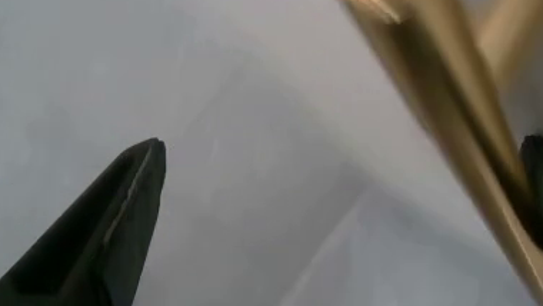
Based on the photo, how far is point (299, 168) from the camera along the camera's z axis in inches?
28.64

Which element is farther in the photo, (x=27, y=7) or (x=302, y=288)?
(x=302, y=288)

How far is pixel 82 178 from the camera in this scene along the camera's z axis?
0.555 m

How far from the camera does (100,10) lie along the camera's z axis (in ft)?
1.586

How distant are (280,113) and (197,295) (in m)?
0.318

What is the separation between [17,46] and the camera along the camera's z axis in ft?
1.512

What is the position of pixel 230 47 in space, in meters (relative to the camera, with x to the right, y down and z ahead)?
(-0.048, -0.127, 0.571)

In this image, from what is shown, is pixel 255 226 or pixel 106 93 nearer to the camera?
pixel 106 93

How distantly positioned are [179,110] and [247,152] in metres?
0.124

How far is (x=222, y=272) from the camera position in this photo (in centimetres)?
74.5

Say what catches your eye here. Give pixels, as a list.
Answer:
- gold handle [455, 125]

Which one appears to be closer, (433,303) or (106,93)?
(106,93)

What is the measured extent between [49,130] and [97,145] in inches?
2.08

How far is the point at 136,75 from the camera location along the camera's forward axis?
0.531m

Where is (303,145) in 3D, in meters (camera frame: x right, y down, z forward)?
(0.050, -0.012, 0.707)

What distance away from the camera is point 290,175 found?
0.723 metres

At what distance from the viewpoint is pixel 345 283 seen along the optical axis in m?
0.809

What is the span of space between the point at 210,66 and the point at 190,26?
5.4cm
